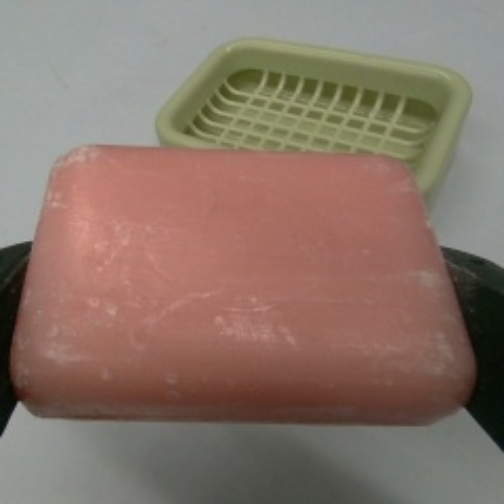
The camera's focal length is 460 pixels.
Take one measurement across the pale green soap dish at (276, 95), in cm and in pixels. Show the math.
True size ≈ 12.1 cm
Opposite edges: (188, 82), (455, 137)
Apparent size = √((455 − 188)² + (137 − 82)²) = 273 px
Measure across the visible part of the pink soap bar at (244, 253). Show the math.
True size ≈ 4.8 cm
Opposite edges: (241, 421), (246, 152)
Apparent size = √((246 − 241)² + (421 − 152)²) = 269 px
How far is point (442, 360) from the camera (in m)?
0.068
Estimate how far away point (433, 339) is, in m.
0.069
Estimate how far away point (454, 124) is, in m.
0.176
